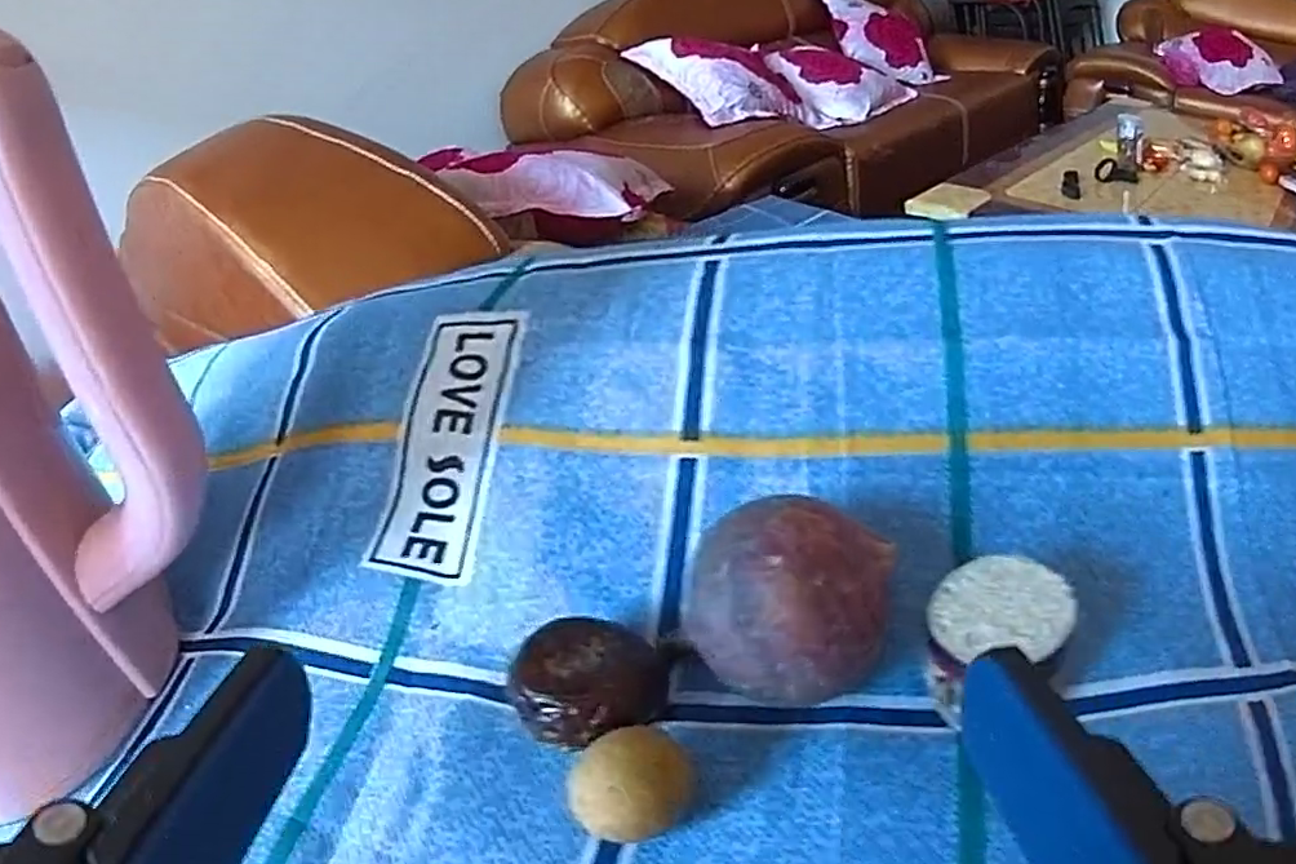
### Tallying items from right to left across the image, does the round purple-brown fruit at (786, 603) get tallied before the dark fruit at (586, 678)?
yes

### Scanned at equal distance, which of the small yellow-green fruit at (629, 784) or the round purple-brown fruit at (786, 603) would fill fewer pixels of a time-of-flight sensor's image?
the small yellow-green fruit

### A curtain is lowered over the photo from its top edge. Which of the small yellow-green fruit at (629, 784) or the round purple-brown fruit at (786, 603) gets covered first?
the round purple-brown fruit

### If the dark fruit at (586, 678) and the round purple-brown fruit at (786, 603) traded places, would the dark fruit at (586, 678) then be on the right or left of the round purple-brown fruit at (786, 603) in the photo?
right

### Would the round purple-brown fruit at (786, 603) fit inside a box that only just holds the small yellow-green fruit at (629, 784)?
no

